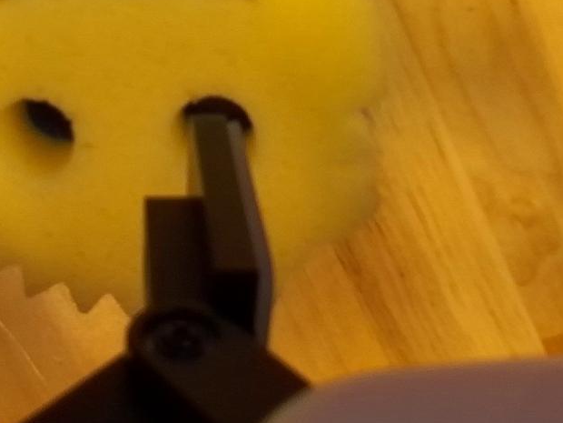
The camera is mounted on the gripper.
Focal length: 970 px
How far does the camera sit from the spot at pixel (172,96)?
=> 7.3 in
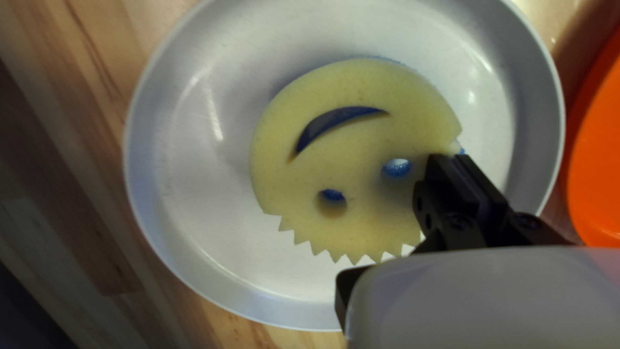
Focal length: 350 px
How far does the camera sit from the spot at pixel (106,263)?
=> 9.8 in
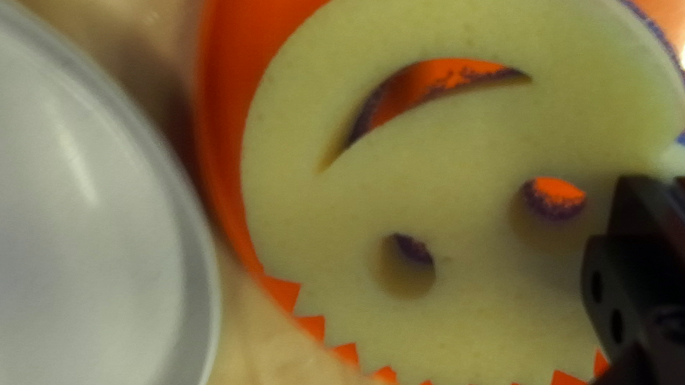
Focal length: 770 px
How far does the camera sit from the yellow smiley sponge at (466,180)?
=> 6.2 in
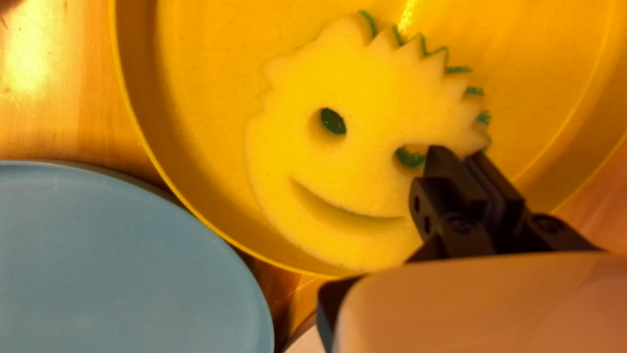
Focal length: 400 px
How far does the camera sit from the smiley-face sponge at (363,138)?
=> 6.1 in
